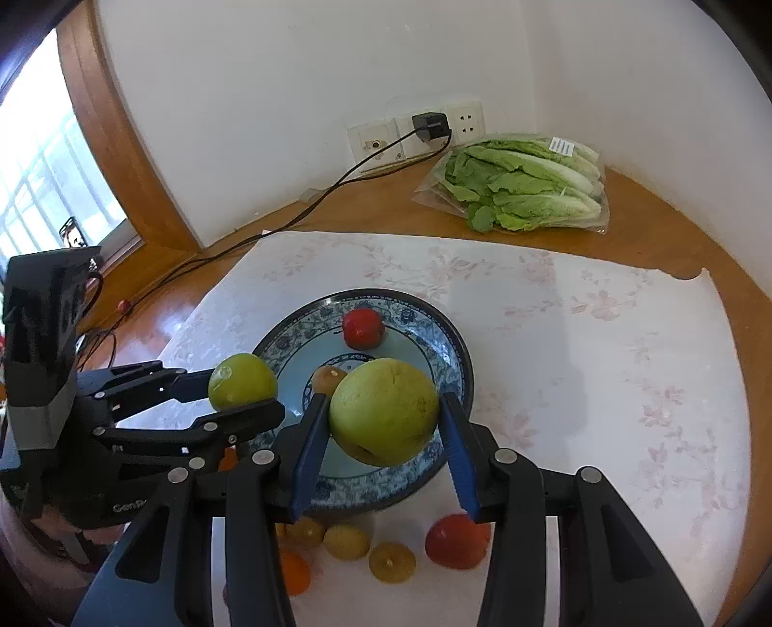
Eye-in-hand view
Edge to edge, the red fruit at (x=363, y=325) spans 1.2 inches.
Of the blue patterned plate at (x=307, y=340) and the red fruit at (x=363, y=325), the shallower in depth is the red fruit.
